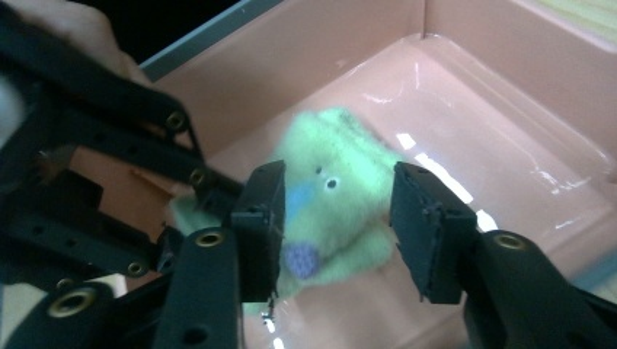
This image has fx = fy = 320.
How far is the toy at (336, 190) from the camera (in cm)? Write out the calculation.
Actual span ~ 8.8 cm
Endpoints: (331, 110), (342, 279)
Apparent span = sqrt((342 - 331)**2 + (279 - 110)**2) = 169 px
Depth = focal length * actual span / apparent span = 320 * 8.8 / 169 = 16.7 cm
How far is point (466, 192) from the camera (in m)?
0.179
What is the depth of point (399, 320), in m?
0.160
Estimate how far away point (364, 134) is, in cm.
16.8
